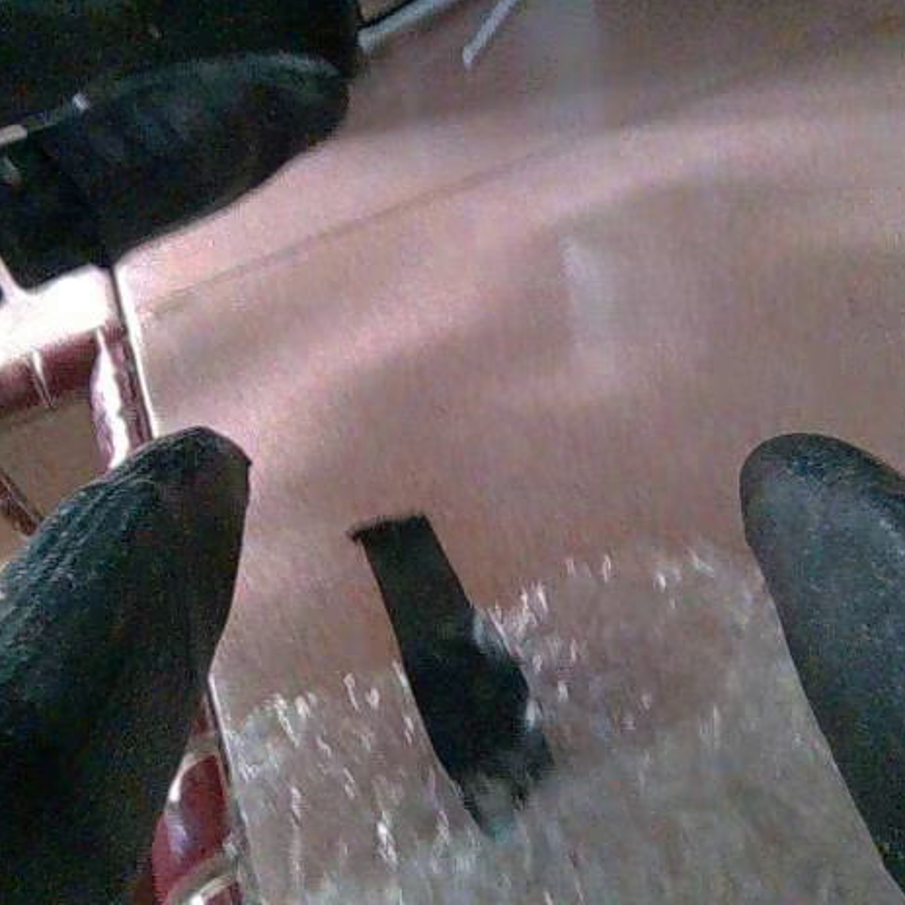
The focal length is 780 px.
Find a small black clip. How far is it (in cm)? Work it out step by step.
Position in the image: (449, 660)
Edge pixels: (411, 687), (507, 649)
Span in the image = √((507 - 411)² + (687 - 649)²) = 103 px
Actual span ≈ 1.7 cm
Distance from the camera = focal length × actual span / span in the image = 780 × 1.7 / 103 = 12.9 cm
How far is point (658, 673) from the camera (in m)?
0.109
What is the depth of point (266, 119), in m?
0.163
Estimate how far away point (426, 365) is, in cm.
19.5
